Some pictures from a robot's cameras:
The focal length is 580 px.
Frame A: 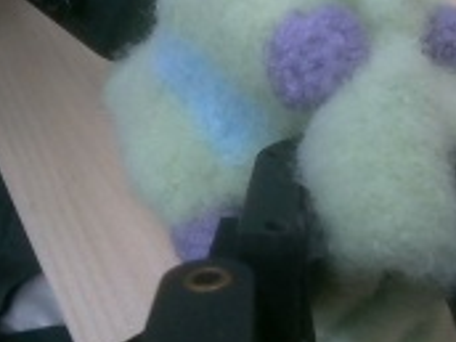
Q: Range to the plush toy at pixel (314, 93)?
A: The plush toy at pixel (314, 93) lies at roughly 0.084 meters from the camera.
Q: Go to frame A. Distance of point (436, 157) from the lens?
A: Along the camera's viewing axis, point (436, 157) is 0.076 meters out.
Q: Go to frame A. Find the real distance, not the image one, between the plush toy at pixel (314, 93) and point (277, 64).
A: Measured in 3D, the distance from the plush toy at pixel (314, 93) to point (277, 64) is 0.007 meters.
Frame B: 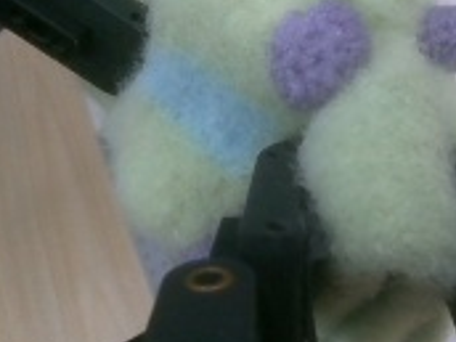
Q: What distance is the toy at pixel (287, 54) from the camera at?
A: From where the picture was taken, the toy at pixel (287, 54) is about 0.083 meters away.
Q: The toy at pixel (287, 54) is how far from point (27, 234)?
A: From point (27, 234) to the toy at pixel (287, 54) it is 0.275 meters.
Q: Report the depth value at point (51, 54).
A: Point (51, 54) lies at roughly 0.136 meters from the camera.
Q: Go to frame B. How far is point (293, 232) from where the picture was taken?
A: Seen from the camera, point (293, 232) lies at a depth of 0.068 meters.
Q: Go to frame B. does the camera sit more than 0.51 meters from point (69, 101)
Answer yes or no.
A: no
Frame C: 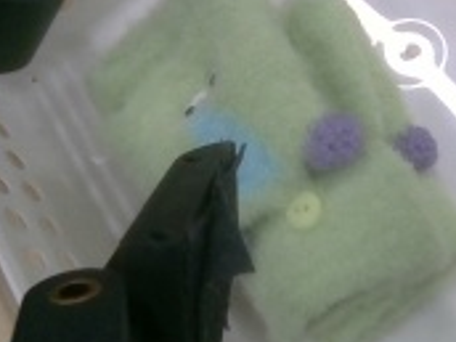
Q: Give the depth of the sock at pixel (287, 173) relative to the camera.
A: The range from the camera to the sock at pixel (287, 173) is 0.160 meters.
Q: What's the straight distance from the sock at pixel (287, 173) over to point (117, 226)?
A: Measured point to point, the sock at pixel (287, 173) and point (117, 226) are 0.087 meters apart.
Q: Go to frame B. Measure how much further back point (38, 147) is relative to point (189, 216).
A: Behind point (189, 216), at a greater camera distance, sits point (38, 147), by 0.254 meters.
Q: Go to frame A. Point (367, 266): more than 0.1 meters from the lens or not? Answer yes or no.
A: no
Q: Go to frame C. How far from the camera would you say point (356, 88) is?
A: Looking through the camera, point (356, 88) is about 0.161 meters away.
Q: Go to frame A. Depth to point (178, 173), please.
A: The camera is separated from point (178, 173) by 0.098 meters.
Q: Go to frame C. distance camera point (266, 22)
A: Point (266, 22) is at a depth of 0.163 meters.
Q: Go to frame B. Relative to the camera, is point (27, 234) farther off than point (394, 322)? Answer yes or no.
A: yes
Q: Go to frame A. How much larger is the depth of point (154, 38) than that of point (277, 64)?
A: The depth gap between point (277, 64) and the farther point (154, 38) is 0.020 meters.
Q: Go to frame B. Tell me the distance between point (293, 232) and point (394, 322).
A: The segment joining point (293, 232) and point (394, 322) has a length of 0.026 meters.
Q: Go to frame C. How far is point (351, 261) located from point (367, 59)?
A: Point (351, 261) and point (367, 59) are 0.060 meters apart.
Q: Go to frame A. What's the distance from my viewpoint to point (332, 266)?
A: The camera depth at point (332, 266) is 0.078 meters.
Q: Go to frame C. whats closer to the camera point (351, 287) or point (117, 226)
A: Looking at point (351, 287) and point (117, 226), what sits nearer the lens is point (351, 287).
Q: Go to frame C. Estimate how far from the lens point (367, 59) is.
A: As far as I can tell, point (367, 59) is 0.168 meters from the camera.
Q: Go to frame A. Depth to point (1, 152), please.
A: The photo places point (1, 152) at a depth of 0.200 meters.
